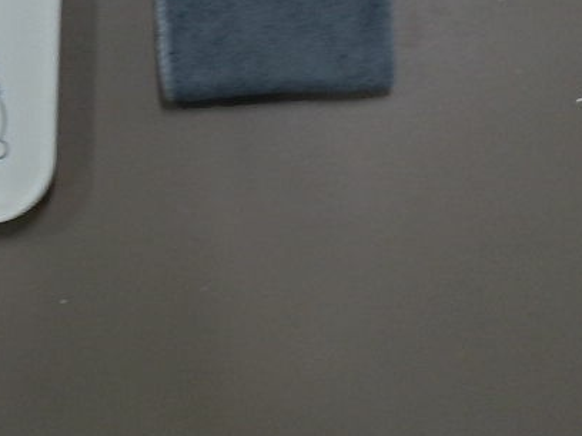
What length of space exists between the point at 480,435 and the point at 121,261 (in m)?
0.202

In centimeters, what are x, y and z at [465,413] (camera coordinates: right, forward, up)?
(8.7, 33.7, -9.8)

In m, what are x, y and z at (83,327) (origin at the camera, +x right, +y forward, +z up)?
(-0.109, 0.338, -0.057)

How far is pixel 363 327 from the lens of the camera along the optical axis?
1.120 ft

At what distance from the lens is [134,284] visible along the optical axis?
34.1cm

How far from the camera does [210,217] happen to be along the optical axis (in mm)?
346

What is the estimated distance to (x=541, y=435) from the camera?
13.26 inches

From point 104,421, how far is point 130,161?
13.6 cm

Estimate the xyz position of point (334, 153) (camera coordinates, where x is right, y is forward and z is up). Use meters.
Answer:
(0.023, 0.351, 0.034)

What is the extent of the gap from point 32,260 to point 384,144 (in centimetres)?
19.6

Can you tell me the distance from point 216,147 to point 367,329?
0.406ft

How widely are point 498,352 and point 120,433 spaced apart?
19.6 cm

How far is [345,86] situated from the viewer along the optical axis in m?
0.348

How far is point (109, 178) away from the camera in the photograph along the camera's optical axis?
1.136 ft

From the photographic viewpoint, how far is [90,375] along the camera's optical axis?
1.100ft

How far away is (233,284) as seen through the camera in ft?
1.123

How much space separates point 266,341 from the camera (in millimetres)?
340

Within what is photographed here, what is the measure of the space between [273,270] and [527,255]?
129 millimetres
